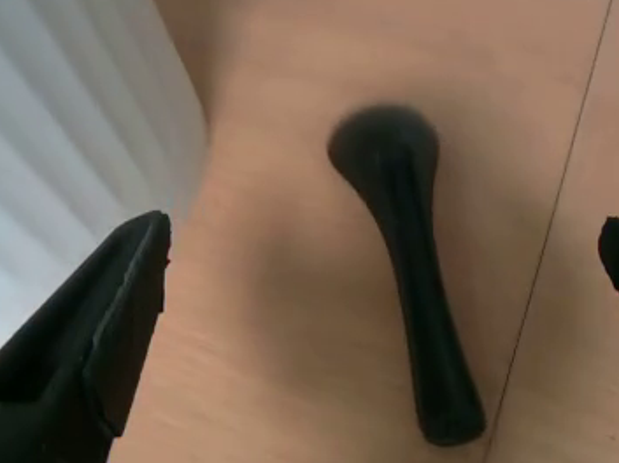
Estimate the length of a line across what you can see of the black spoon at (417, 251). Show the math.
Real span ≈ 13.3 cm
Edge pixels: (369, 107), (479, 436)
Span in pixels = √((479 − 369)² + (436 − 107)²) = 347 px
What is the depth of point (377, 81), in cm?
26.4
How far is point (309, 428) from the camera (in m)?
0.187
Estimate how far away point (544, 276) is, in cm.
21.1
